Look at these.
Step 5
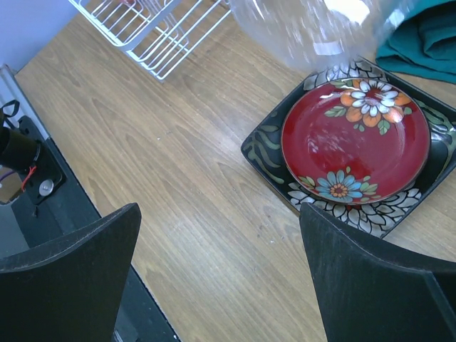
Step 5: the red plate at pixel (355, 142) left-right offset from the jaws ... 6.0 inches right
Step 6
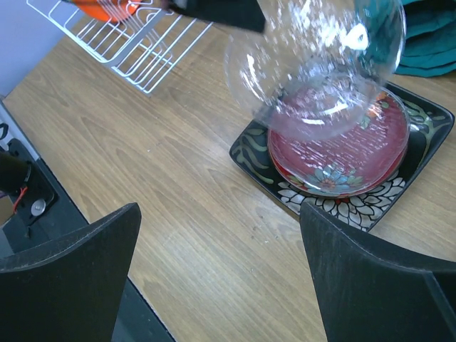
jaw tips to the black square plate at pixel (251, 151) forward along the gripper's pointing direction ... 6.9 inches
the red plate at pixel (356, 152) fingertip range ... 8.9 inches
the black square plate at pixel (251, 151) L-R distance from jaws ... 1.4 inches right
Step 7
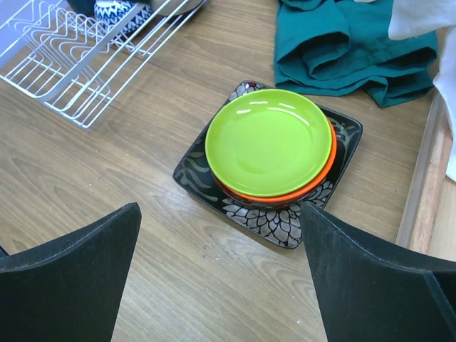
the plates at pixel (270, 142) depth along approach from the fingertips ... 6.7 inches
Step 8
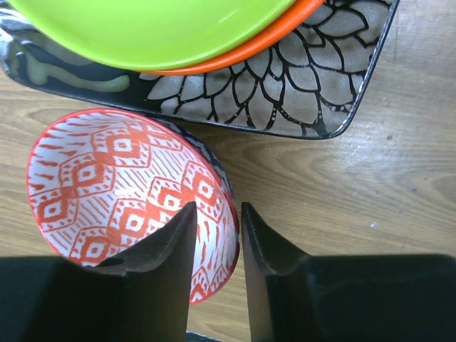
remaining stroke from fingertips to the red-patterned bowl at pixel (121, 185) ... 1.3 inches
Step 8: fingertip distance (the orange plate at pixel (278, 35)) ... 3.5 inches
